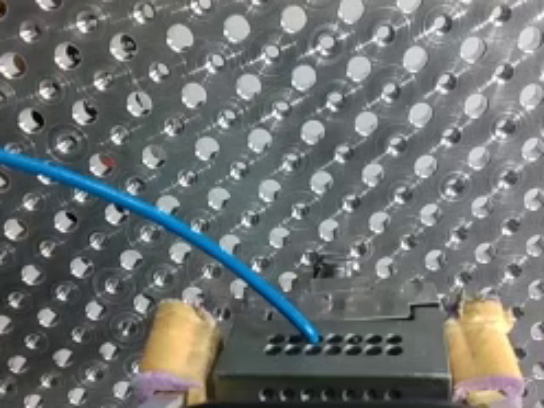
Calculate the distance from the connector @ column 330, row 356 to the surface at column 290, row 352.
It's about 0.006 m.
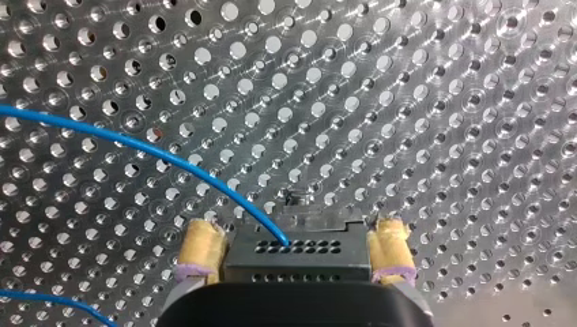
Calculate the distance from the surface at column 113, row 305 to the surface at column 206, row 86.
It's about 0.171 m.
